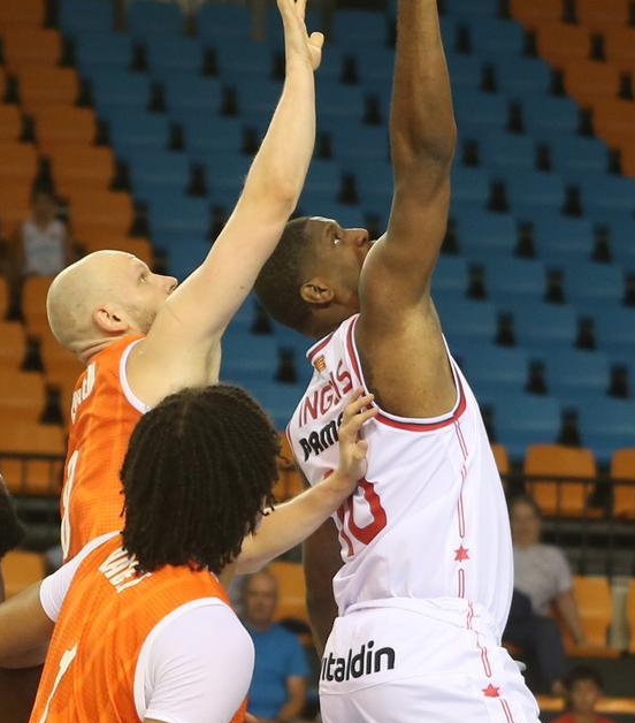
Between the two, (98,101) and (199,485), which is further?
(98,101)

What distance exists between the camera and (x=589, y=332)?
1788 cm

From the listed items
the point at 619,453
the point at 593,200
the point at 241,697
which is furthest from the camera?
the point at 593,200

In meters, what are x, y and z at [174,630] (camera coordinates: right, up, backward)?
(-0.24, -0.45, -4.05)

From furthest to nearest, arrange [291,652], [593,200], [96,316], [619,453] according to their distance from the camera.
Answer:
1. [593,200]
2. [619,453]
3. [291,652]
4. [96,316]

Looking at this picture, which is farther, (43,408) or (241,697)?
(43,408)

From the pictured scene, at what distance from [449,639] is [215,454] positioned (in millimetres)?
1261

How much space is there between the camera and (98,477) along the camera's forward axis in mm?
5242

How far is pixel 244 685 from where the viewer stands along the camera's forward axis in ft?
13.3

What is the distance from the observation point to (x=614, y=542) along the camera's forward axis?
1607 centimetres

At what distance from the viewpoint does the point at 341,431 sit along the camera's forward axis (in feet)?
17.5

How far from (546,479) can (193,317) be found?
9.82 metres

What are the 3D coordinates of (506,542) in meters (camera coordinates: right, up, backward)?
(0.43, -0.41, -5.52)

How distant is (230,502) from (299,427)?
1547 millimetres

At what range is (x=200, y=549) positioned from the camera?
4.19 metres

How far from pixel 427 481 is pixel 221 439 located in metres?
1.24

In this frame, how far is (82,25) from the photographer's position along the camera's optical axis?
20.6 metres

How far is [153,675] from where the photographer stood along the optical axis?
13.2ft

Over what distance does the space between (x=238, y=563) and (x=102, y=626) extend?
51cm

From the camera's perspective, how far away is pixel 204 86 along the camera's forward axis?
64.1 feet

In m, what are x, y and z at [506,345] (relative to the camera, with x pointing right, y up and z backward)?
(1.37, 0.11, -17.58)

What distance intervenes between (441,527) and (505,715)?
45 centimetres

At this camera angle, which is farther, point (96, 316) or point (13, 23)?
point (13, 23)
